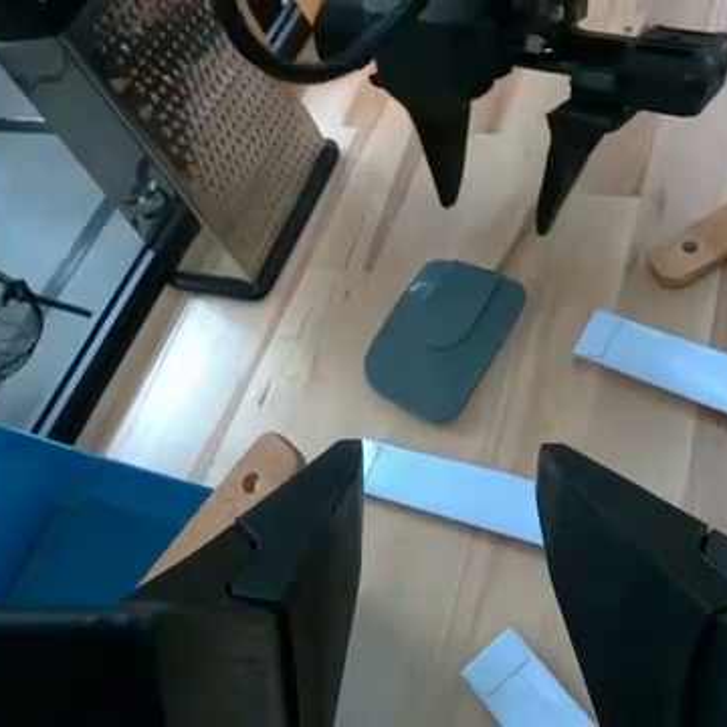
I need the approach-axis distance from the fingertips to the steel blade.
16.4 cm

